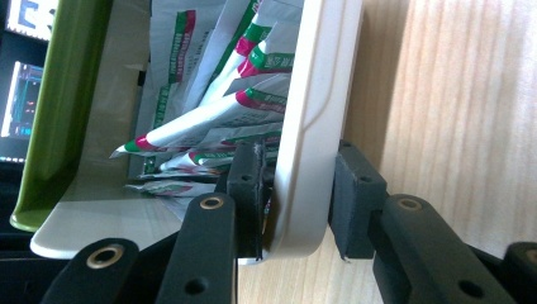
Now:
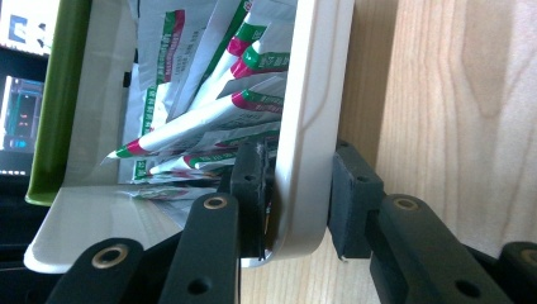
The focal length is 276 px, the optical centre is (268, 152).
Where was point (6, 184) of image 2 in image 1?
[10, 171]
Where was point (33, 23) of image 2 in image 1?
[44, 8]
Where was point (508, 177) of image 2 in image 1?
moved
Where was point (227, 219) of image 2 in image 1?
on the gripper
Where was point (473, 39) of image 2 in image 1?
out of view
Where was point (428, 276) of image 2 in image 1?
on the gripper
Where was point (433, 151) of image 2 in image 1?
moved
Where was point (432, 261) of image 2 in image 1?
on the gripper
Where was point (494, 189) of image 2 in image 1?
moved
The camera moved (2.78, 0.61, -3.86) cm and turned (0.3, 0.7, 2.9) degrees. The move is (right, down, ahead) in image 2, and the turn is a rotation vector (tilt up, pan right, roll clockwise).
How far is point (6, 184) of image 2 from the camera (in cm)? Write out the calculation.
In image 1: (10, 171)
Lens distortion: small
Corrected for the turn = (10, 171) rotated by (-0.3, -0.7, -2.9) degrees = (5, 186)
Shift in y = 186 - 184 = 2 px, too small to triangulate
Depth ≈ 122.1 cm
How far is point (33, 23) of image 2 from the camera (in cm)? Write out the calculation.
In image 1: (44, 8)
Lens distortion: small
Corrected for the turn = (44, 8) rotated by (-0.3, -0.7, -2.9) degrees = (32, 20)
Shift in y = 20 - 23 = -3 px, too small to triangulate
Depth ≈ 118.2 cm
